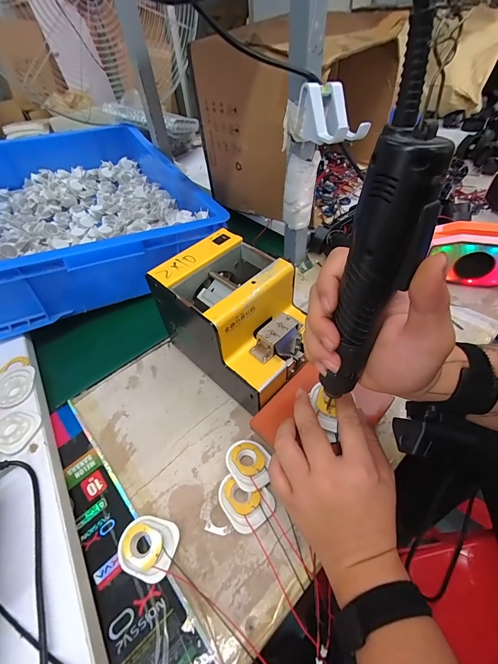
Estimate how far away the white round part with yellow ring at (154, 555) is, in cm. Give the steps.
Endpoints: (157, 517), (135, 577)
Actual span ≈ 6.4 cm
Span in the image = sqrt((157 - 135)^2 + (577 - 517)^2) = 64 px
Focal length ≈ 300 px
Depth = focal length * actual span / span in the image = 300 * 6.4 / 64 = 30.0 cm
